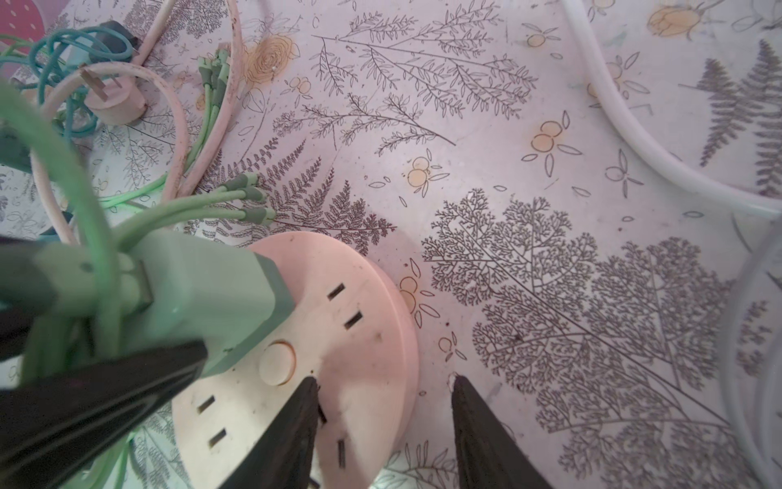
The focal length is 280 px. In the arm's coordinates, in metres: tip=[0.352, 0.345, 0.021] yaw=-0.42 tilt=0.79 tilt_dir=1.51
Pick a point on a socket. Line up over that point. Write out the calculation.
Socket: pixel (363, 335)
Going straight down, the gripper lands at: (383, 393)
Offset right in the picture ≈ -0.005 m
Offset up in the picture ≈ 0.018 m
Picture right, in the arm's axes = (cos(yaw), sin(yaw)) = (cos(-0.42), sin(-0.42)) = (0.913, -0.408)
Picture up, in the arm's axes = (-sin(yaw), cos(yaw)) = (0.408, 0.913)
Move = offset right · picture right + offset up · picture up = -0.005 · (0.913, -0.408) + 0.018 · (0.408, 0.913) = (0.003, 0.018) m
New position = tip + move = (0.352, 0.345) + (0.003, 0.018) = (0.355, 0.363) m
Distance to move = √(0.003² + 0.018²) = 0.018 m
Lined up already (within 0.02 m)? 0.018 < 0.02, so yes
